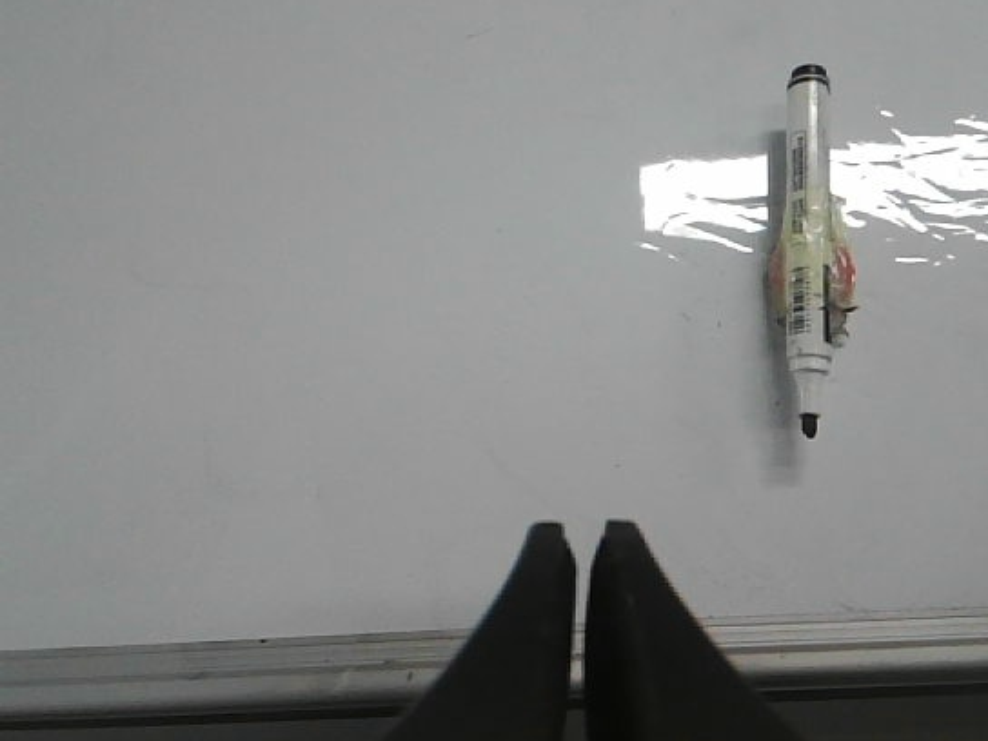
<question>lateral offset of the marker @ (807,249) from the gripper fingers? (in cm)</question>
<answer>7.8 cm right</answer>
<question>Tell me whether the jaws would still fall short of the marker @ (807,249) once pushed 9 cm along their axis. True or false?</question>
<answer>true</answer>
